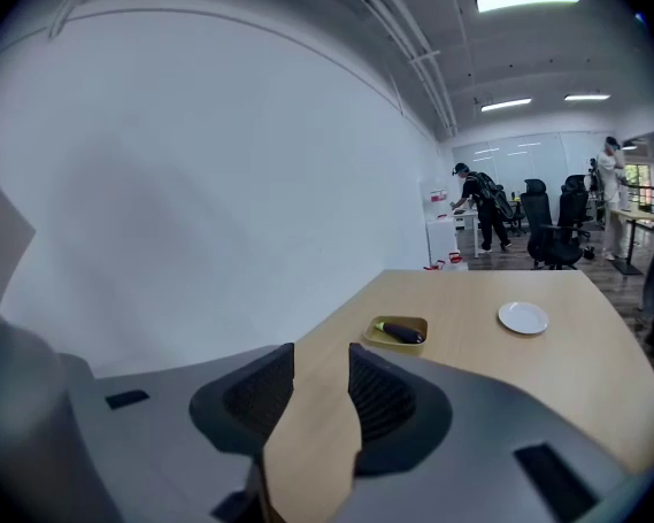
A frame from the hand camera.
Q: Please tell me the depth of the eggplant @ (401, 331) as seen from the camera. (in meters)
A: 0.426 meters
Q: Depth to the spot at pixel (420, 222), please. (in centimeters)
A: 154.1 centimeters
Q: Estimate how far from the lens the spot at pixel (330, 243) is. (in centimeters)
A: 68.2 centimeters
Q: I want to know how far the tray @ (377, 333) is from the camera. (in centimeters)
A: 48.0 centimeters
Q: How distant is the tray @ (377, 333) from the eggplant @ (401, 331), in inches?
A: 3.1 inches
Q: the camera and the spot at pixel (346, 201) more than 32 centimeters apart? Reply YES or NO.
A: YES
